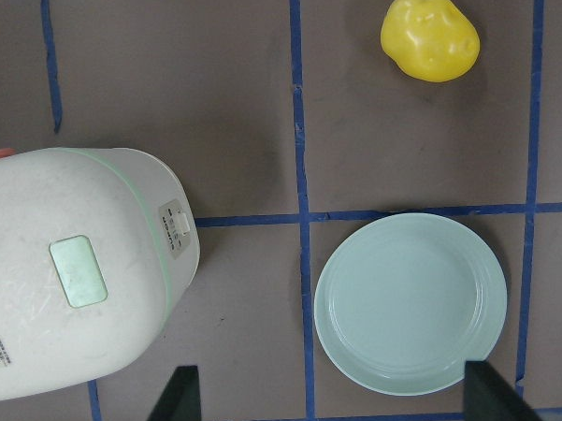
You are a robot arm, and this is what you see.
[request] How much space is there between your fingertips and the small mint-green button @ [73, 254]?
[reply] 0.193 metres
